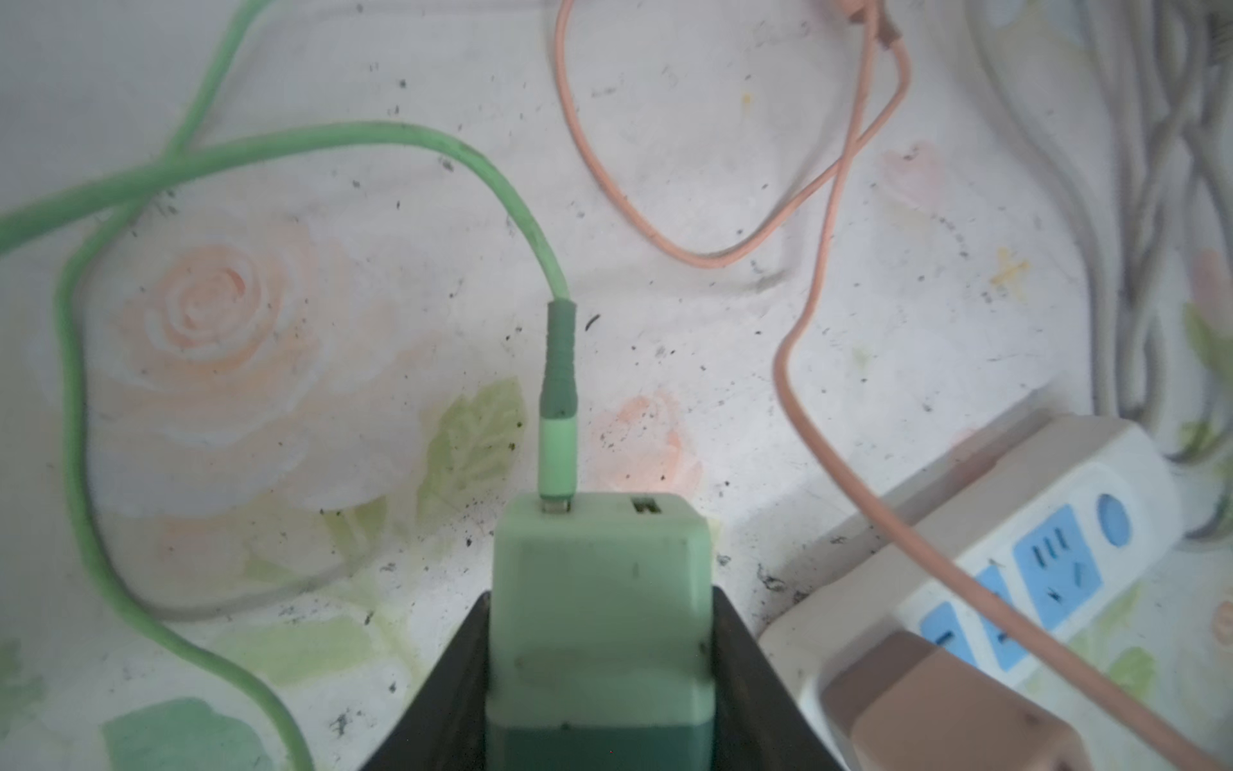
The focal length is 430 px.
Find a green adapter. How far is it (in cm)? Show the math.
Position in the image: (594, 586)
Opposite edges: (489, 626), (711, 626)
Size in pixels = 711 - 489 = 222 px
True size ≈ 3.9 cm
Depth = focal length * true size / size in pixels = 430 * 3.9 / 222 = 7.6 cm
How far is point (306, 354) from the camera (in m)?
0.14
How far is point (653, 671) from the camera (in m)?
0.07
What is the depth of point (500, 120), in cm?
16.2
